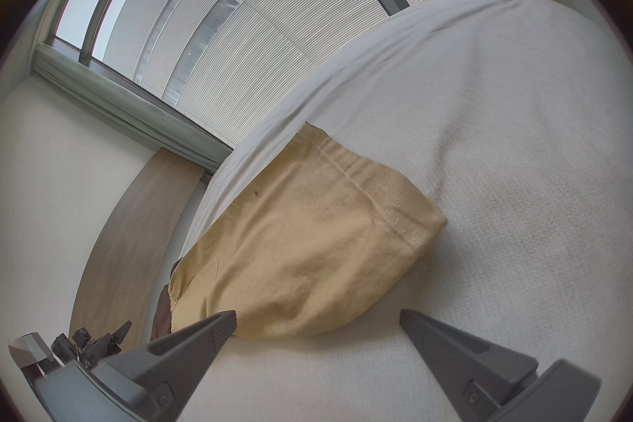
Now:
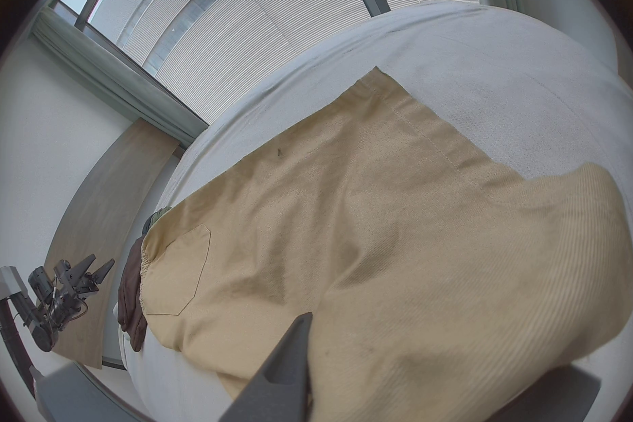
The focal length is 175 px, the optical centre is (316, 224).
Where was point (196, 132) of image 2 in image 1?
[220, 158]
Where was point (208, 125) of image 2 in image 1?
[230, 151]
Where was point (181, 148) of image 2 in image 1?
[207, 174]
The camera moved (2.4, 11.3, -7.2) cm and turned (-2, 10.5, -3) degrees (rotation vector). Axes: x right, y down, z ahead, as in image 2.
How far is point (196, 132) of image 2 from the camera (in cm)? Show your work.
Match in image 1: (220, 158)
Lens distortion: too large to triangulate
Estimated depth ≈ 104.6 cm
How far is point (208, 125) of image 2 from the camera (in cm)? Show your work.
Match in image 1: (230, 151)
Lens distortion: too large to triangulate
Estimated depth ≈ 106.2 cm
